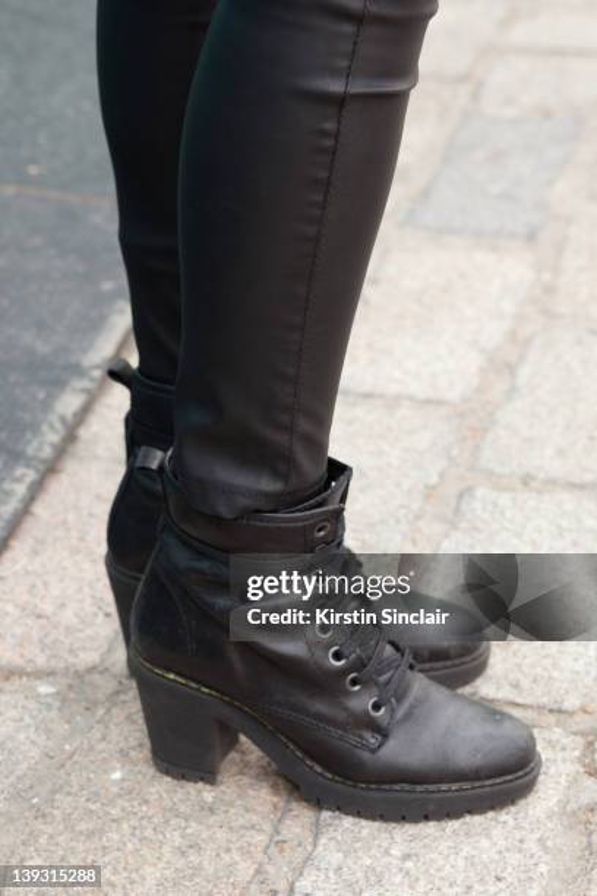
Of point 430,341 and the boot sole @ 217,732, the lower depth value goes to the boot sole @ 217,732.
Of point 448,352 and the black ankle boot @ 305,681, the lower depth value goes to the black ankle boot @ 305,681.
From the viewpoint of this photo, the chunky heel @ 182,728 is 1.24 metres away.
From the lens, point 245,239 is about 1.10 metres away.
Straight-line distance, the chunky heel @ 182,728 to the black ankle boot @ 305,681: 0.09 metres.
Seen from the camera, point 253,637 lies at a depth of 1.19 metres.
